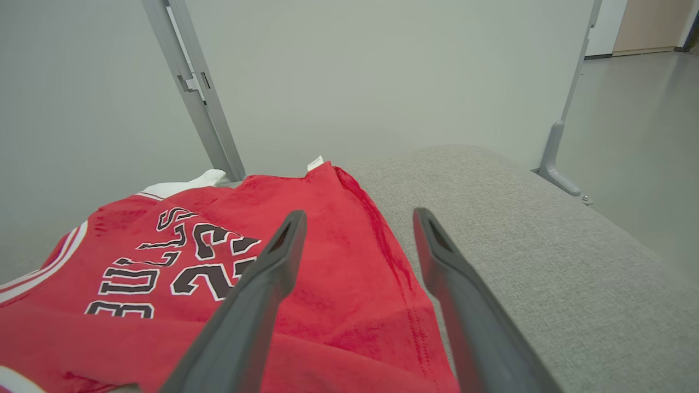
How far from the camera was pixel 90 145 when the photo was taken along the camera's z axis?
0.628 metres

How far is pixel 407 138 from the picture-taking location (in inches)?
30.00

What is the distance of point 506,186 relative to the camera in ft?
1.150

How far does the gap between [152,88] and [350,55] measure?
45.5 cm

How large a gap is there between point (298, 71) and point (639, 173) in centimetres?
153.7

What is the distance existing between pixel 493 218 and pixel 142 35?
73.0 centimetres

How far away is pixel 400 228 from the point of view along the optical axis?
290 millimetres

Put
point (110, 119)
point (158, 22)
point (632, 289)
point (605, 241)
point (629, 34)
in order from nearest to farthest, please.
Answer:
point (632, 289), point (605, 241), point (158, 22), point (110, 119), point (629, 34)

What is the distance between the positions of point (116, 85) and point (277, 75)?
0.354 metres

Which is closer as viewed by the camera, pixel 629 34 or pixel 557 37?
pixel 557 37

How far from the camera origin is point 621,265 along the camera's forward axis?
233 mm

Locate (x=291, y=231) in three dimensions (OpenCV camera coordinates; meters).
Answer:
(-0.021, 0.012, 0.096)

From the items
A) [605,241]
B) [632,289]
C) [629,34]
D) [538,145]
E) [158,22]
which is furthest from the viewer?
[629,34]

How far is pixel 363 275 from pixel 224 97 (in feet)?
1.907

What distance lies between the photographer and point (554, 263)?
9.44 inches

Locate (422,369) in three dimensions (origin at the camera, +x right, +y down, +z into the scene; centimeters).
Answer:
(4.5, 10.8, 16.9)

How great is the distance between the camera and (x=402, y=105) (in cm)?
70.7

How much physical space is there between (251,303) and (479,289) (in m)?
0.060

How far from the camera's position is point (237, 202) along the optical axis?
13.50 inches

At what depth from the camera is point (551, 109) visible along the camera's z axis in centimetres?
78.8

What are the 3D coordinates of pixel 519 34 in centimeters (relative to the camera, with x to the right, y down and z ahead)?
(42.2, -41.0, 66.0)

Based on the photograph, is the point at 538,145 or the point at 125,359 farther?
the point at 538,145

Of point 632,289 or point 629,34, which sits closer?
point 632,289
